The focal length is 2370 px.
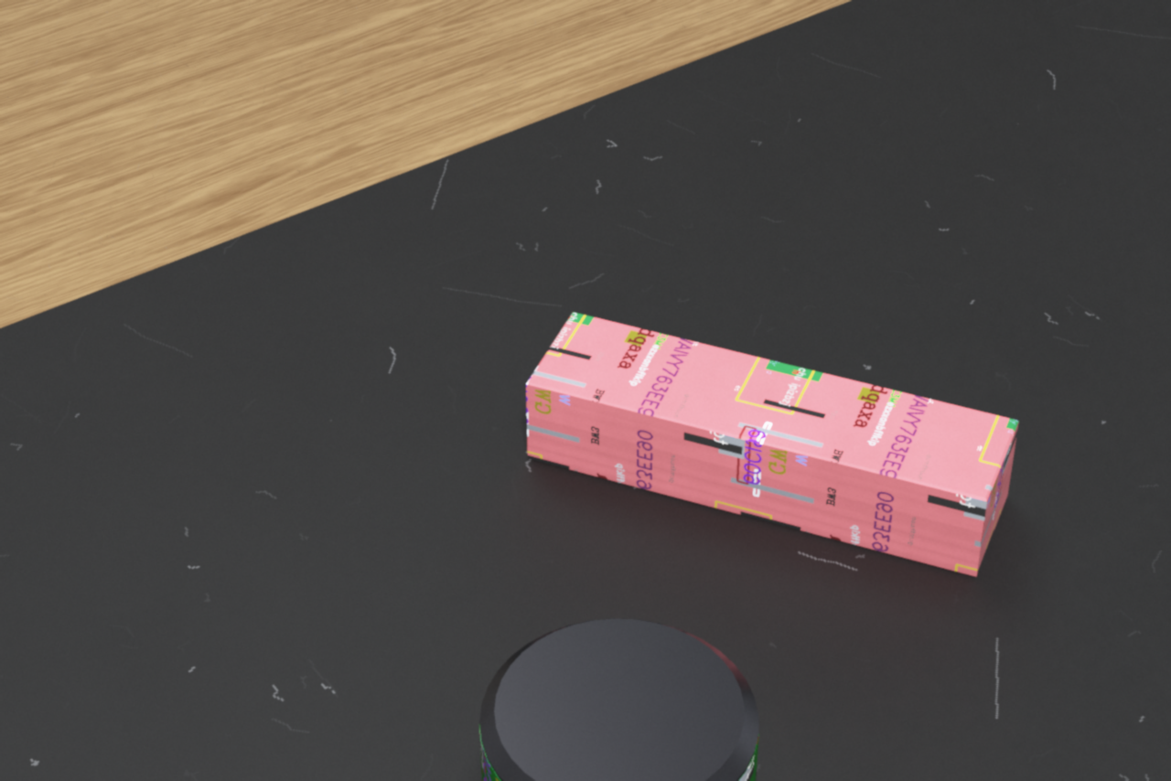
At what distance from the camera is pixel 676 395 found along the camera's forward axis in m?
0.835

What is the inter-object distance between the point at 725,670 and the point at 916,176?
417 millimetres

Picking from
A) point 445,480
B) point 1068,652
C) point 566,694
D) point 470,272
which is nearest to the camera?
point 566,694

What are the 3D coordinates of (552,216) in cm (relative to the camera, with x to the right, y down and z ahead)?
(-1.4, -7.2, 98.1)

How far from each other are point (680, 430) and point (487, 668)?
0.111 m

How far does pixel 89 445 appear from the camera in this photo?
87.2cm

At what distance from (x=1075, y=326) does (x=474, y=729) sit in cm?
30.8

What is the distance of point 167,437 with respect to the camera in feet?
2.871

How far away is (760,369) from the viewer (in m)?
0.847

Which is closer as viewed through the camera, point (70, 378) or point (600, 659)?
point (600, 659)

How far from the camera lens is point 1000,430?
0.821 m

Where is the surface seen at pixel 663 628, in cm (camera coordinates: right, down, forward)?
(2.1, 6.5, 64.6)

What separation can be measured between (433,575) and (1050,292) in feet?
0.939

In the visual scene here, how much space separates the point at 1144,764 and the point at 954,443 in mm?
129

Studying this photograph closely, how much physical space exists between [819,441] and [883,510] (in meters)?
0.032

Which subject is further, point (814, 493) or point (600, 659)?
point (814, 493)

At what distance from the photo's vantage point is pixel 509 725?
62.0 centimetres

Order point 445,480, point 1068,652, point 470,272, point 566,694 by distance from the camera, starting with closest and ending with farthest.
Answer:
point 566,694
point 1068,652
point 445,480
point 470,272

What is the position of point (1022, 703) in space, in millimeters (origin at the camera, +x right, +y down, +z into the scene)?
(143, 102, 773)

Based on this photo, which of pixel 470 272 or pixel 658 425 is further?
pixel 470 272

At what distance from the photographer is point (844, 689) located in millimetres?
778

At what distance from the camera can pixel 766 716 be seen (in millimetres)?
769

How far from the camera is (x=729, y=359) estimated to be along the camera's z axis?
851 millimetres
